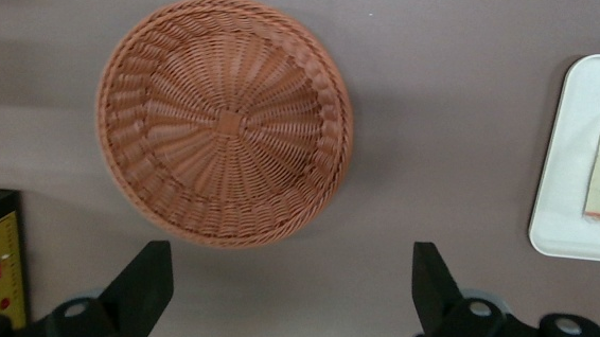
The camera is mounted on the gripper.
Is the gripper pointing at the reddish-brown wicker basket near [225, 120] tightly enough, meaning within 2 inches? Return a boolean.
False
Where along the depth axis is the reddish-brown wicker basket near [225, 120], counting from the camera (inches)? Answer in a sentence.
It's 20.0 inches away.
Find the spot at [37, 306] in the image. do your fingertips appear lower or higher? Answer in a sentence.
In the image, the fingertips appear higher than the spot at [37, 306].
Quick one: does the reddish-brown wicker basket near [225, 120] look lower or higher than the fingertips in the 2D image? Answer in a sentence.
The reddish-brown wicker basket near [225, 120] is higher in the 2D image.
